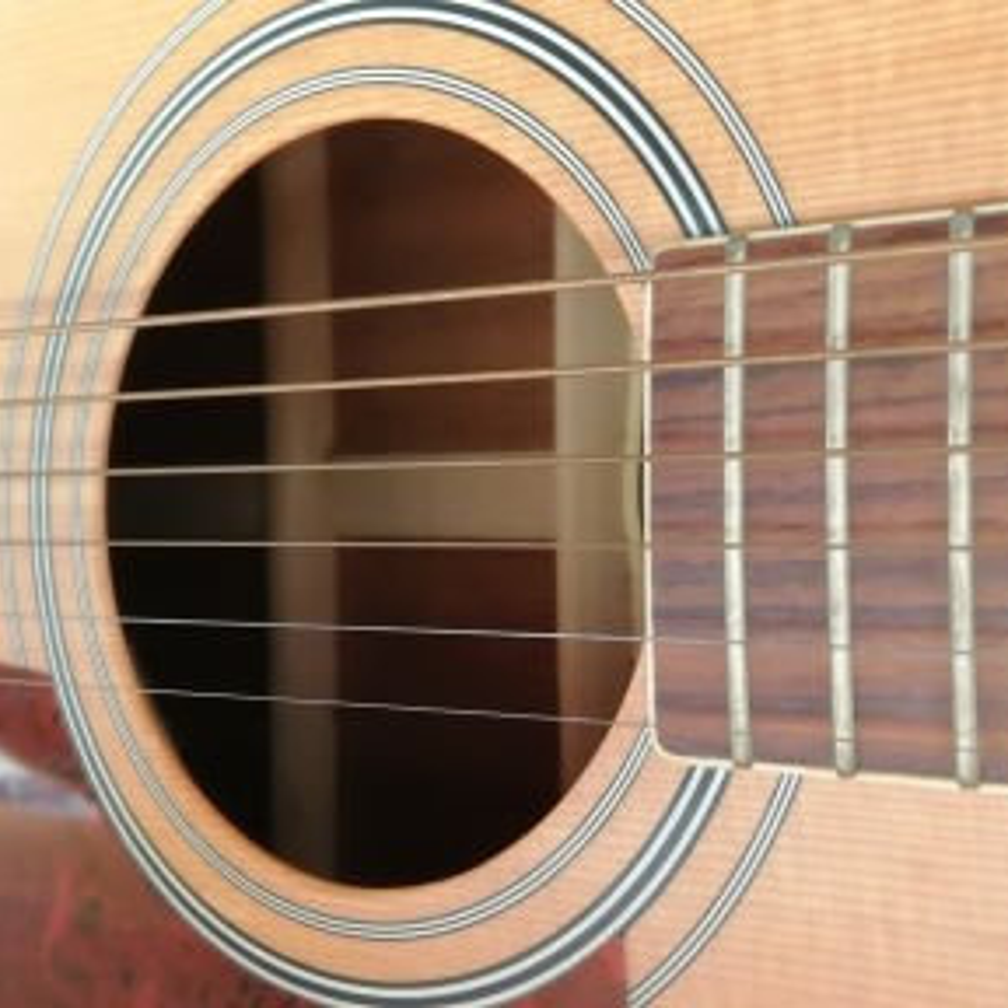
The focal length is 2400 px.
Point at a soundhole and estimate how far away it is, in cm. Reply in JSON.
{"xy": [383, 509], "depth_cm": 33.4}
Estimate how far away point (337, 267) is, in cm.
33.6
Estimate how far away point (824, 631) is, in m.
0.23
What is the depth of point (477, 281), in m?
0.33
